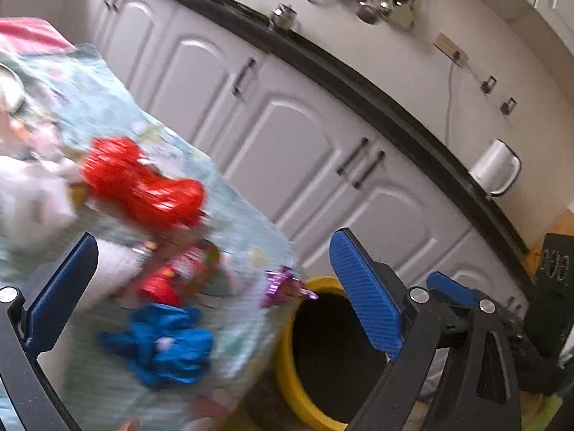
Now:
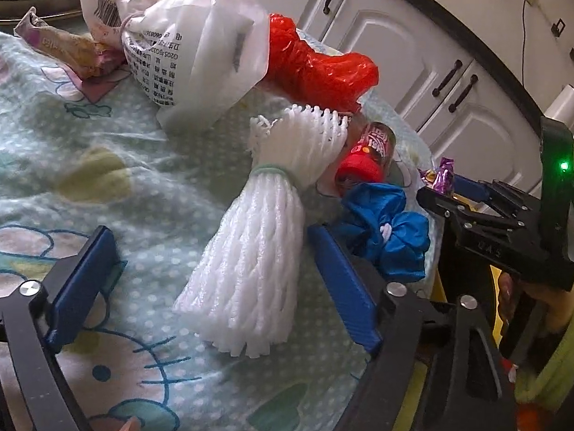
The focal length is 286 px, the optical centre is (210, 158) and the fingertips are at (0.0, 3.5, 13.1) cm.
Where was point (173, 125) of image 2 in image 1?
[14, 250]
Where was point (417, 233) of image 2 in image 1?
[193, 349]
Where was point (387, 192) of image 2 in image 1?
[170, 313]
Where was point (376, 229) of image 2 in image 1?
[145, 344]
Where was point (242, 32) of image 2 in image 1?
[40, 201]
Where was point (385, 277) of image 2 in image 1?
[148, 381]
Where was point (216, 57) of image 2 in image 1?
[21, 220]
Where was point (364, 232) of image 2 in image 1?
[136, 344]
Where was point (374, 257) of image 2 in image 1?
[145, 362]
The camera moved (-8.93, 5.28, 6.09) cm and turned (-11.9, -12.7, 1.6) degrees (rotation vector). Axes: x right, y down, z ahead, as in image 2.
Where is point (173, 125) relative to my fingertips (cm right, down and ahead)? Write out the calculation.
In image 1: (14, 250)
Lens distortion: too large to triangulate
Depth by eye ~ 15.7 cm
Right of the camera = (x - centre x) * depth / focal length = (173 - 210) * 15.7 / 286 = -2.0 cm
Down from the camera = (y - centre y) * depth / focal length = (125 - 158) * 15.7 / 286 = -1.8 cm
Offset = (right, down, depth) - fingertips = (-2.0, -1.8, 15.7) - (0.0, 3.5, 13.1) = (-2.0, -5.3, 2.6) cm
Is that point where the fingertips would close? no
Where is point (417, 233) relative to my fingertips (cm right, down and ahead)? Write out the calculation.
In image 1: (193, 349)
Lens distortion: too large to triangulate
Depth by eye ~ 13.1 cm
Right of the camera ~ 12.2 cm
Down from the camera ~ 4.4 cm
Offset = (right, down, depth) - fingertips = (12.2, 4.4, 13.1) - (0.0, 3.5, 13.1) = (12.2, 0.9, 0.0) cm
Is that point where the fingertips would close? no
